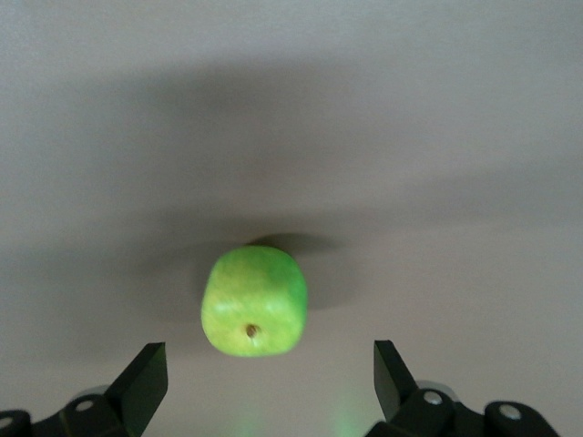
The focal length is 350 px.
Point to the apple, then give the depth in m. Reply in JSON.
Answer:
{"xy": [253, 300], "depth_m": 0.233}

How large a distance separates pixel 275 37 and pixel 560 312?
0.332 meters

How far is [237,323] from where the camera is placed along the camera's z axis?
0.779 ft

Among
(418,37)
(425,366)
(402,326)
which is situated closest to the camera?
(418,37)

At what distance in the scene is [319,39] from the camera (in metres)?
0.208

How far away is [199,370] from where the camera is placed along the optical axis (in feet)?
1.187

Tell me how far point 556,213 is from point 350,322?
0.187m

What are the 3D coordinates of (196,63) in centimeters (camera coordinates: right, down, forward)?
(-6.0, -9.7, 21.6)

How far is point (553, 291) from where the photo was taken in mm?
301

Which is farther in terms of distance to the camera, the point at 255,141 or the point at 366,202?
the point at 366,202

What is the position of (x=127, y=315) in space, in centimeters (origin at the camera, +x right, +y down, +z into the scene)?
(-15.3, 8.9, 32.5)

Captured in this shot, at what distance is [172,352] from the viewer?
35.0 centimetres

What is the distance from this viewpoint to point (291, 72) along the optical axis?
21.7cm

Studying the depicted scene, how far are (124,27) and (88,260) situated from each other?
18.7 cm

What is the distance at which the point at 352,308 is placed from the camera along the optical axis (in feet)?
1.034

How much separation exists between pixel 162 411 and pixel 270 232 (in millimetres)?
275

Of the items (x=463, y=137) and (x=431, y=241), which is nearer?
(x=463, y=137)

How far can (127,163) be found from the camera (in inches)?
9.85
